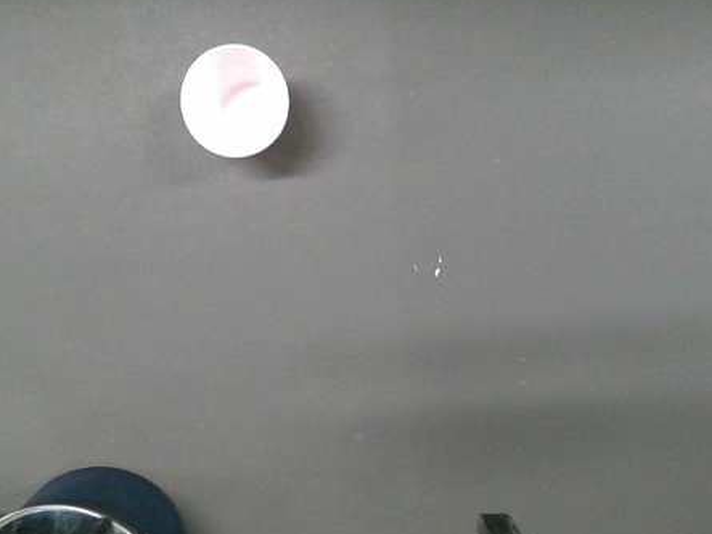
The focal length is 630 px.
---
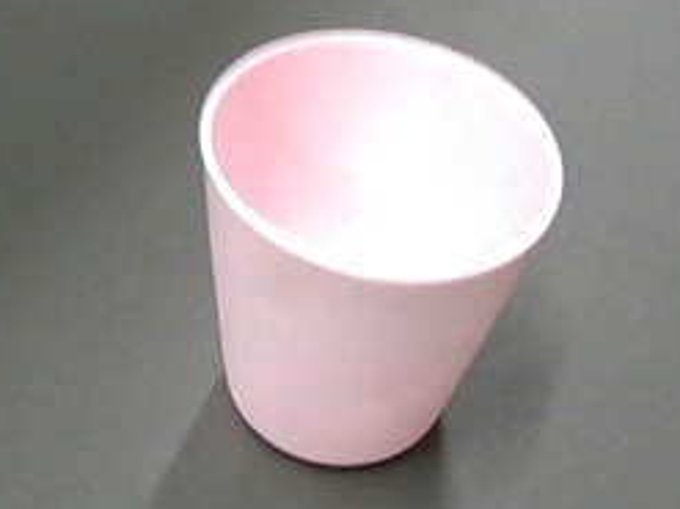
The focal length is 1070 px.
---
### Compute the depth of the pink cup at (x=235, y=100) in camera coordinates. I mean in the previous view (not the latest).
0.447 metres

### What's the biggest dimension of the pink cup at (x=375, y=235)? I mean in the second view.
0.099 metres

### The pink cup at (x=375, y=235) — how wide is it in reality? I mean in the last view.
0.069 metres

